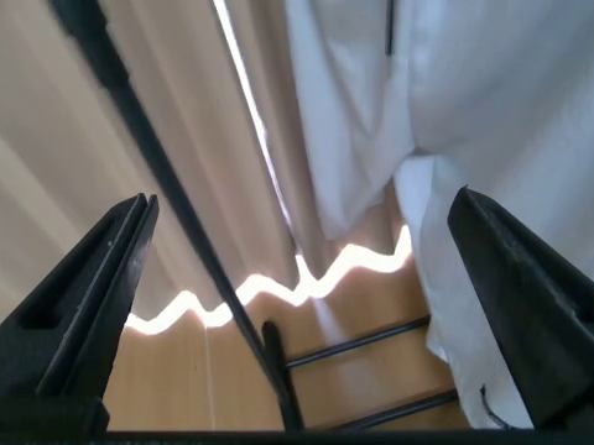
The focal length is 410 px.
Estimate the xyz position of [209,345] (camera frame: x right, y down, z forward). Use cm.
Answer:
(-20.4, 28.6, 92.4)

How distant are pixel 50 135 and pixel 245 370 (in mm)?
604

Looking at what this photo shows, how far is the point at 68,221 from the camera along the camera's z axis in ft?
2.142

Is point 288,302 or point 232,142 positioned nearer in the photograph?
point 232,142

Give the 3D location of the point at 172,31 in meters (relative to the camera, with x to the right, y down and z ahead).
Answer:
(-0.156, -0.240, 0.491)

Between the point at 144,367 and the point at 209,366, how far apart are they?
0.164 metres

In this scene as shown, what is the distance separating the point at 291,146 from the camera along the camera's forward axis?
2.115 ft

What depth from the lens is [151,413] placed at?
845 millimetres

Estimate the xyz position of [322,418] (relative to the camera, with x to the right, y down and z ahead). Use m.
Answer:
(0.049, 0.383, 0.786)

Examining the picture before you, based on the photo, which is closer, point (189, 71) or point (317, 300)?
point (189, 71)

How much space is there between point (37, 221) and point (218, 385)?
49.2 cm

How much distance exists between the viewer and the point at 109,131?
22.36 inches

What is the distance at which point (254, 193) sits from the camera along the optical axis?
69.5 centimetres

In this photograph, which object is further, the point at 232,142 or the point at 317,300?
the point at 317,300

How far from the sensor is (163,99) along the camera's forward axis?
1.820 feet

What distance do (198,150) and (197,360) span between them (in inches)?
20.48

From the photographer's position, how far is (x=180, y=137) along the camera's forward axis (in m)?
0.603

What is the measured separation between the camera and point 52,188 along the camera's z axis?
1.983 feet

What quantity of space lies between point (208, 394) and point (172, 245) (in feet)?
1.103

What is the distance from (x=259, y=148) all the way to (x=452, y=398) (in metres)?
0.595

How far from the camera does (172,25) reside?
1.597ft
